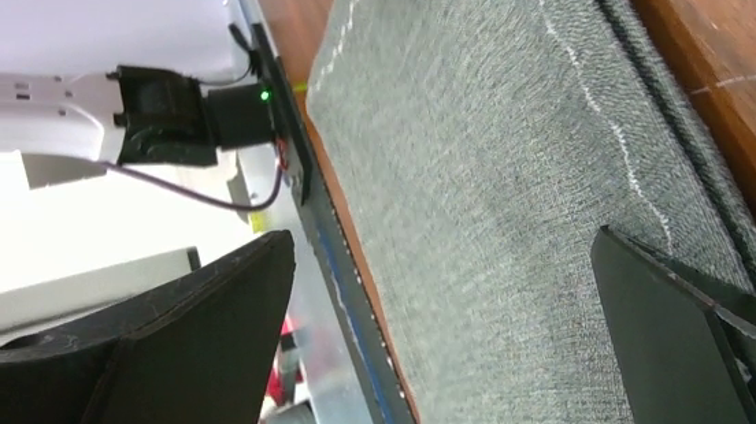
Identify whether the cloth at <500, 114> is left or right of the gripper in the image. Use a full sentence. To grasp the cloth at <500, 114>, the jaws have to slide right.
Please estimate how far the cloth at <500, 114> lies ahead of the gripper tips along its pointing axis. [cm] Use a full sentence. Along where the gripper points, the separation between its tips and the cloth at <500, 114> is 5.2 cm.
